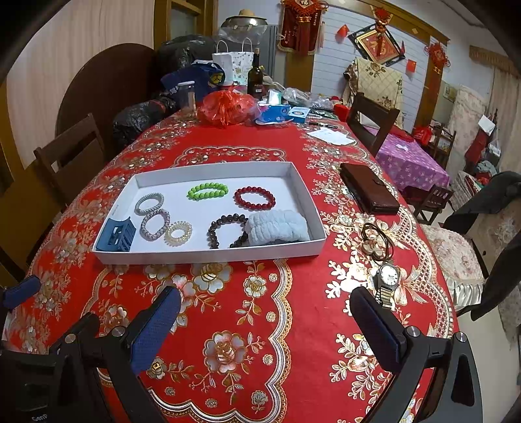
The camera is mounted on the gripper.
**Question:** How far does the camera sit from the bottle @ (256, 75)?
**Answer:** Its depth is about 74.9 centimeters.

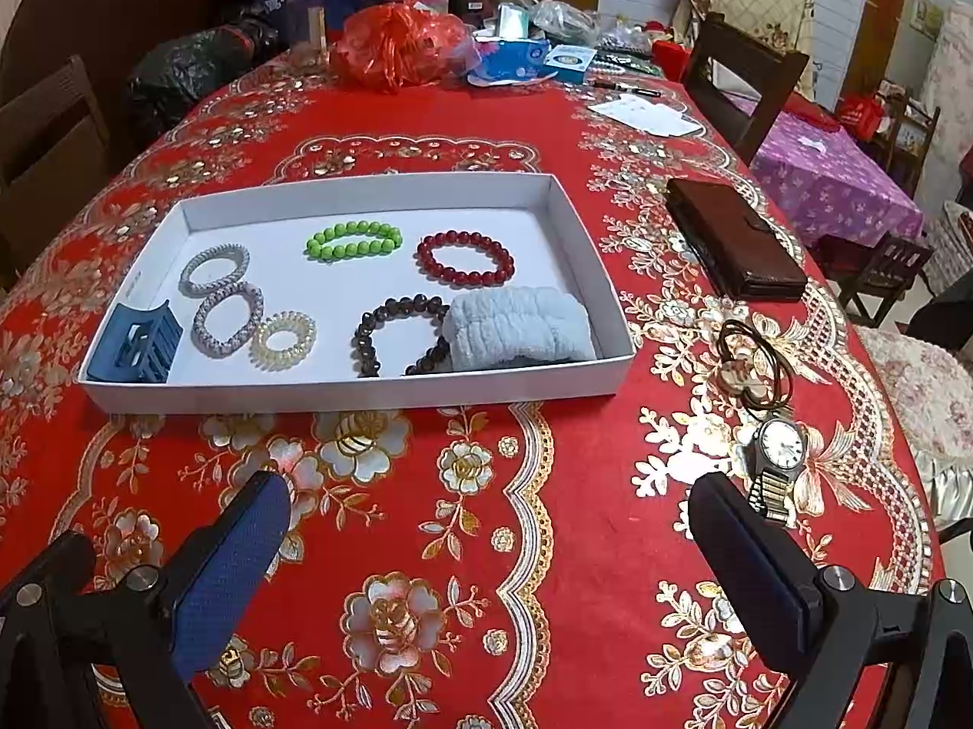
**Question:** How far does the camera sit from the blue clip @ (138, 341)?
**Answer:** Its depth is about 25.4 centimeters.

